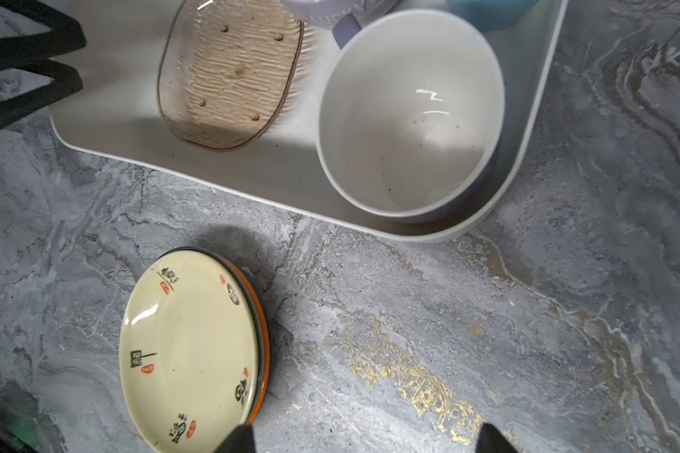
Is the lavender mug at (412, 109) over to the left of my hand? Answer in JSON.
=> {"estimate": false}
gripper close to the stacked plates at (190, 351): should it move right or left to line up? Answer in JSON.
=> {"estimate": "left"}
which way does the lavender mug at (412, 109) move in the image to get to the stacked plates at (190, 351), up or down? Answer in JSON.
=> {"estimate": "down"}
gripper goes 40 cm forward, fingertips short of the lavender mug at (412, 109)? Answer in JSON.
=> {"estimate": false}
